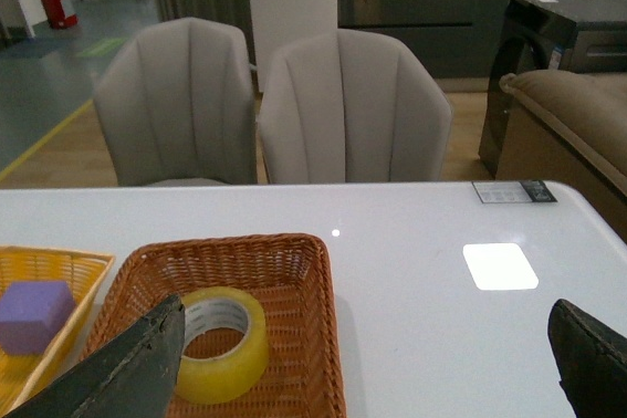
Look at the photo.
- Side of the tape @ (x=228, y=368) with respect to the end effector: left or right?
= left
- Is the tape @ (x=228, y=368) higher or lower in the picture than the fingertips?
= lower
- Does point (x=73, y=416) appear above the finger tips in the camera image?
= no
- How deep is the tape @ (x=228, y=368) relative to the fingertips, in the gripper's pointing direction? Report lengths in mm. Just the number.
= 214
